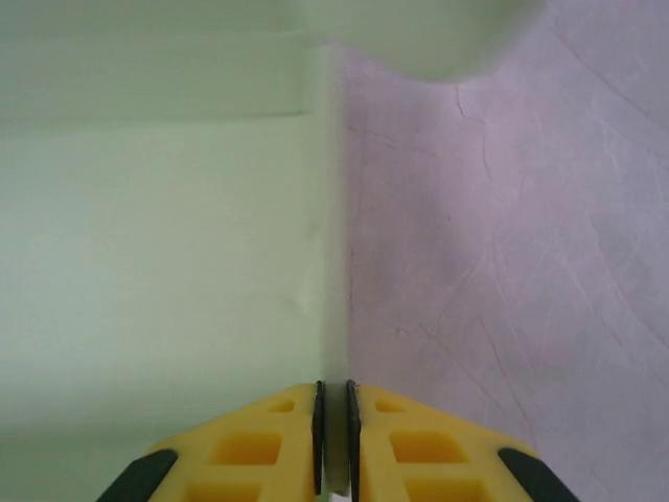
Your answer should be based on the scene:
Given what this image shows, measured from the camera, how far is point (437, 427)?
0.069 metres

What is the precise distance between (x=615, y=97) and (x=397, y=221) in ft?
0.258

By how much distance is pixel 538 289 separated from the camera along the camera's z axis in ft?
0.415

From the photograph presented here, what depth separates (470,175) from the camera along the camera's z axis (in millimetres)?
129

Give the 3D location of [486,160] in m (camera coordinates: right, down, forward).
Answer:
(0.049, -0.029, 0.129)

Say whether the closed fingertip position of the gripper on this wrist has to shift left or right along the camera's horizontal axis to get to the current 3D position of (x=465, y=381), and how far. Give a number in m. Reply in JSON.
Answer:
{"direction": "right", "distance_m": 0.041}

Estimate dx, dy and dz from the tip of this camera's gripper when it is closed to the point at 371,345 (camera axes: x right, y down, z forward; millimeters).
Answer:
(12, -6, 35)

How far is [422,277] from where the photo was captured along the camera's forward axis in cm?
12.8

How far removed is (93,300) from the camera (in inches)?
5.15

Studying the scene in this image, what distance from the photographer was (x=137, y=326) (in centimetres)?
13.0

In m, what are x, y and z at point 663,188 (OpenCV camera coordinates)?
(0.104, -0.020, 0.126)

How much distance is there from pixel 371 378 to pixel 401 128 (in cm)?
7.9

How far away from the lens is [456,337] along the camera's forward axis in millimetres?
127

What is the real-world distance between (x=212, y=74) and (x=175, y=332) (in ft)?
0.273

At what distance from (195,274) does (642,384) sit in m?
0.142

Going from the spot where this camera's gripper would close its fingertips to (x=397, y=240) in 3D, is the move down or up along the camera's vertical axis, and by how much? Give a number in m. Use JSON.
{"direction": "up", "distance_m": 0.039}

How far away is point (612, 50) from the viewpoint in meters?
0.129

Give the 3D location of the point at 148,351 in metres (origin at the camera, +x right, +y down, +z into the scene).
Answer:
(-0.057, 0.032, 0.129)

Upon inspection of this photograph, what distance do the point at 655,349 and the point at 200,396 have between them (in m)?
0.141

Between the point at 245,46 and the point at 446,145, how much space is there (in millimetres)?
72

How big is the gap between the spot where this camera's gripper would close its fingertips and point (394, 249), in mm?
54

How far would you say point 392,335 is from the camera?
12.8cm
